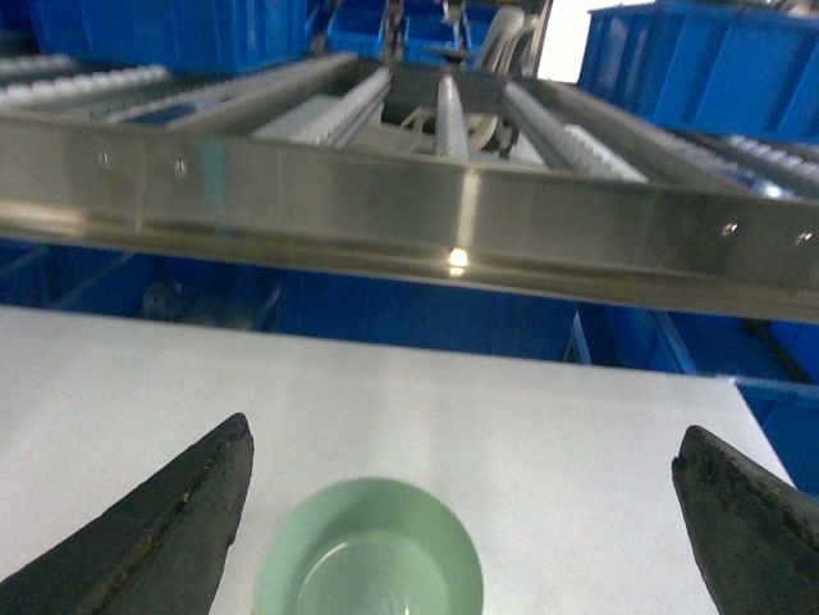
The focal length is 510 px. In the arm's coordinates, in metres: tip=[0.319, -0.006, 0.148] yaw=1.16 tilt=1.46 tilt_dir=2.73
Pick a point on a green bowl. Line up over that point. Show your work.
Green bowl: pixel (369, 555)
Going straight down, the gripper lands: below the picture
Gap right in the picture ≈ -0.025 m
Gap up in the picture ≈ 0.103 m
Picture right, in the arm's axes = (cos(yaw), sin(yaw)) = (cos(1.16), sin(1.16)) = (0.399, 0.917)
Picture up, in the arm's axes = (-sin(yaw), cos(yaw)) = (-0.917, 0.399)
Move = gap right × picture right + gap up × picture up = -0.025 × (0.399, 0.917) + 0.103 × (-0.917, 0.399) = (-0.104, 0.018) m
Target = tip + move = (0.319, -0.006) + (-0.104, 0.018) = (0.215, 0.012) m
Distance to move = √((-0.104)² + 0.018²) = 0.106 m
Lined up before moving (within 0.02 m)? 0.106 ≥ 0.02, so no
